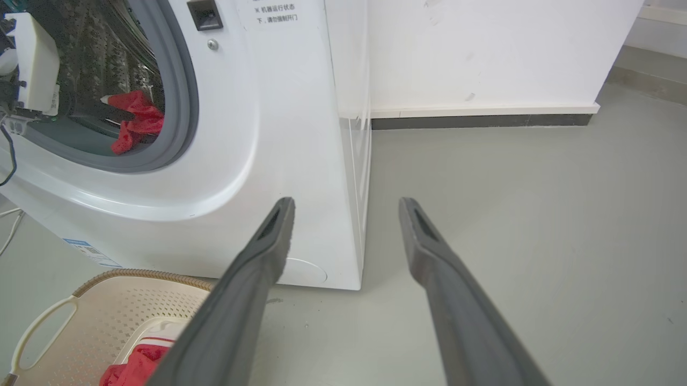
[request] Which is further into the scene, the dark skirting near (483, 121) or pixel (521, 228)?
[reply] dark skirting near (483, 121)
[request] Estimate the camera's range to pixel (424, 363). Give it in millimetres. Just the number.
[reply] 432
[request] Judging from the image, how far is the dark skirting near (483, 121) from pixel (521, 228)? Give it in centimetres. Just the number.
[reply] 40.7
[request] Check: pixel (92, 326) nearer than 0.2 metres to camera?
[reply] no
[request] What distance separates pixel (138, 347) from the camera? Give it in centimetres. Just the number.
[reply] 43.6
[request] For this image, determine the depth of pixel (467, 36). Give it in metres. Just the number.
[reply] 0.695
